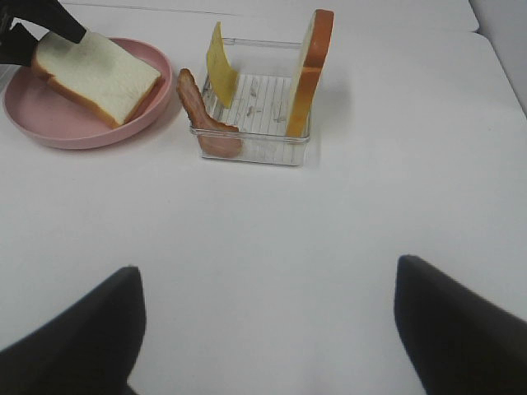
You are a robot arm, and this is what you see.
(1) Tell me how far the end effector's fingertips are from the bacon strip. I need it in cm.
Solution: 35.3
